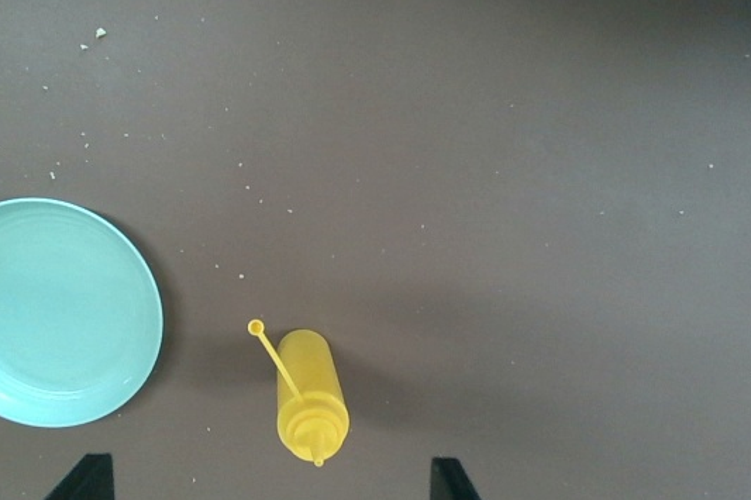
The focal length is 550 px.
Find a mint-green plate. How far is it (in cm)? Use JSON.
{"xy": [42, 310], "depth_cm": 47.2}
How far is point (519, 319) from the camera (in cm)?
49.4
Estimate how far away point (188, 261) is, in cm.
47.4
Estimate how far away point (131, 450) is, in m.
0.51
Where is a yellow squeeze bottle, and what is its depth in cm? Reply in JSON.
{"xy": [314, 420], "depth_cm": 34.5}
